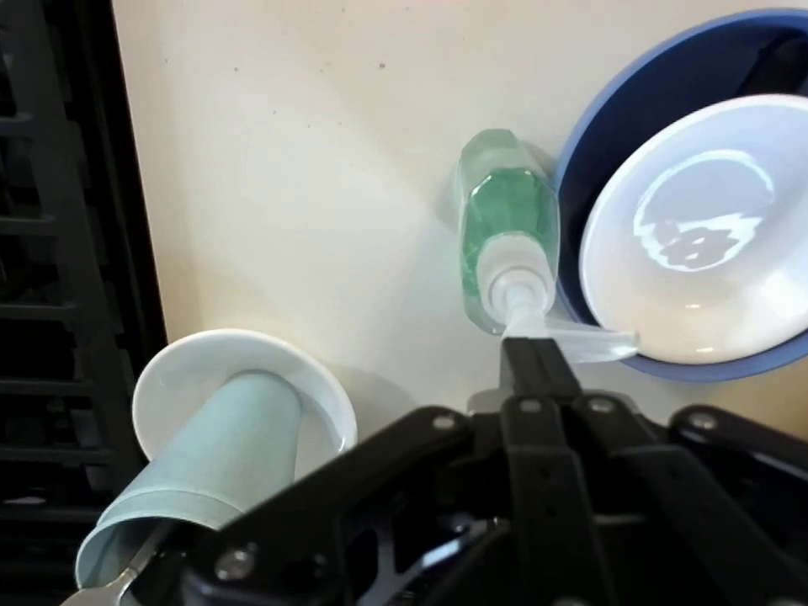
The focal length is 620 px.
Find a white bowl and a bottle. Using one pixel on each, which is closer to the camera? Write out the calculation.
White bowl: pixel (739, 217), depth ≈ 31.3 cm
Bottle: pixel (511, 230), depth ≈ 23.9 cm
Depths: 23.9 < 31.3
Closer to the camera: bottle
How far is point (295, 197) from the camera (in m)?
0.355
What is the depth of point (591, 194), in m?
0.303
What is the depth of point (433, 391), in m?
0.411
